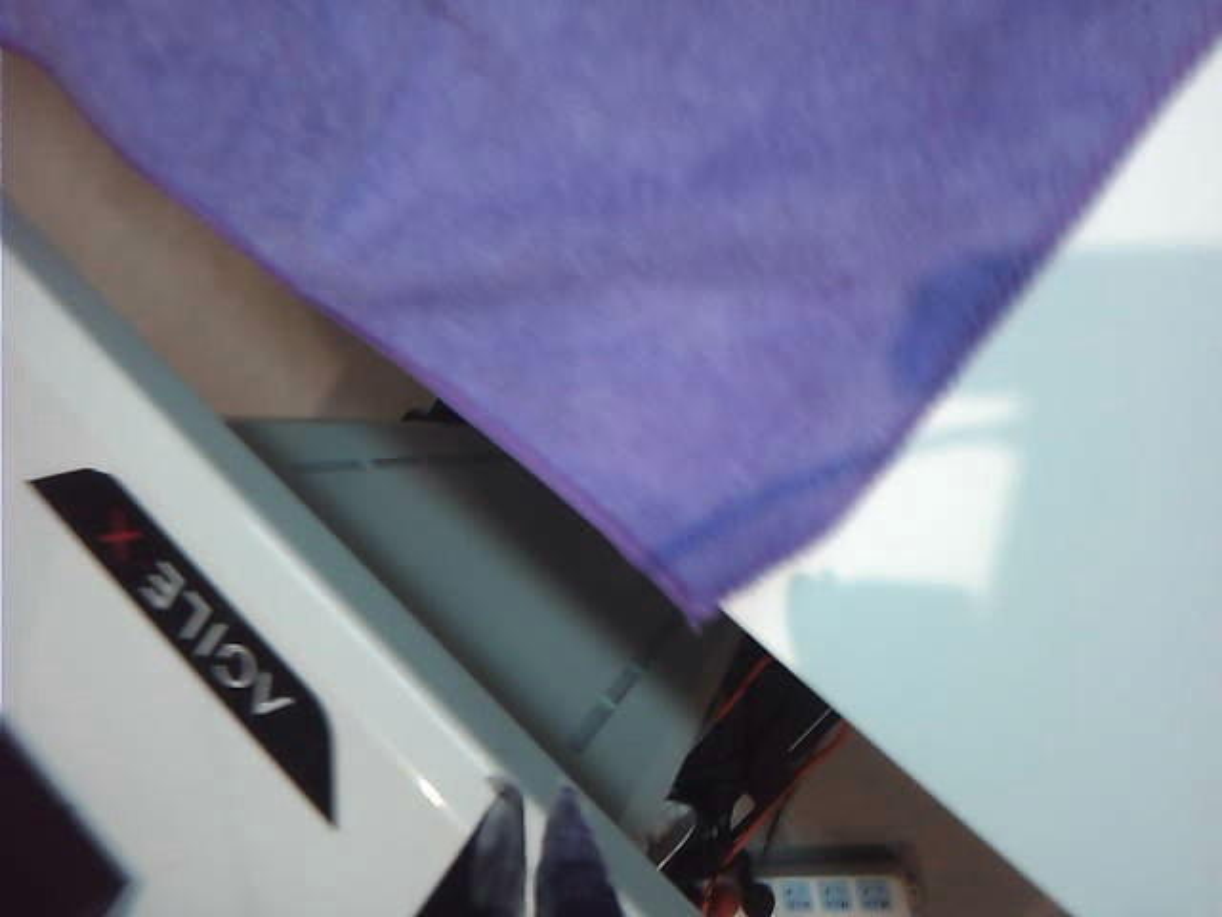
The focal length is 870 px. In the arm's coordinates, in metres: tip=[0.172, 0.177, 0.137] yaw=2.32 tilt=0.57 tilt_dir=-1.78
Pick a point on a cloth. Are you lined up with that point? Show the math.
Cloth: at (690, 247)
Spot straight below the gripper: (749, 585)
Gap right in the image ≈ -0.017 m
Gap up in the image ≈ 0.074 m
Image right, in the arm's axes = (cos(yaw), sin(yaw)) = (cos(2.32), sin(2.32)) = (-0.681, 0.732)
Image up, in the arm's axes = (-sin(yaw), cos(yaw)) = (-0.732, -0.681)
Move = gap right × image right + gap up × image up = -0.017 × (-0.681, 0.732) + 0.074 × (-0.732, -0.681) = (-0.043, -0.063) m
Target = tip + move = (0.172, 0.177) + (-0.043, -0.063) = (0.129, 0.114) m
Distance to move = √((-0.043)² + (-0.063)²) = 0.076 m
Lined up (within 0.02 m)? 0.076 ≥ 0.02, so no
